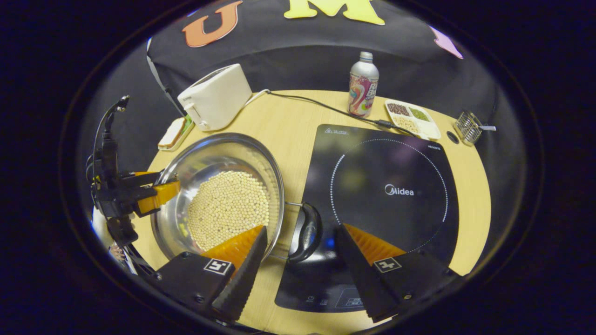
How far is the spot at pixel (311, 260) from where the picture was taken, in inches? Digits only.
6.1

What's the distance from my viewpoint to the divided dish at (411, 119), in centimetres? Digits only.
31.0

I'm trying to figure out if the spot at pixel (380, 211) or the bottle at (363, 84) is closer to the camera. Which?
spot at pixel (380, 211)

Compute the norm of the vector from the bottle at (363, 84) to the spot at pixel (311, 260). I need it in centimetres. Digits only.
37.3

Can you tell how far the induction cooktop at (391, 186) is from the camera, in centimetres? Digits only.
19.3

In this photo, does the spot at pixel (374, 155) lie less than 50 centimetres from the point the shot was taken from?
Yes.

